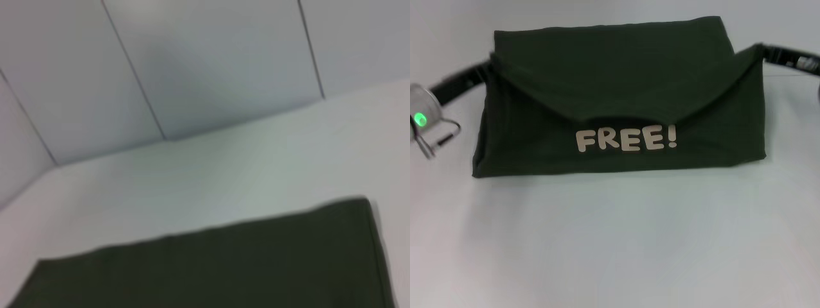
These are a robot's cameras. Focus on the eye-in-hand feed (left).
Query: the point at (x=267, y=294) further from lens than the table at (x=211, y=180)
Result: no
Query: depth from camera for the point at (x=235, y=186)
Report lengths in cm. Tell me briefly.
Result: 62.7 cm, roughly.
Query: Need depth of the point at (x=340, y=200) from the camera. Report lengths in cm. Tell me briefly.
Result: The depth is 48.1 cm.
Query: which of the point at (x=391, y=177) and the point at (x=179, y=66) does the camera see from farther away
Tell me briefly.
Result: The farther one is the point at (x=179, y=66).
Query: Which sits in front relative to the camera, the point at (x=172, y=17) or the point at (x=350, y=267)? Tell me briefly.
Result: The point at (x=350, y=267) is in front.
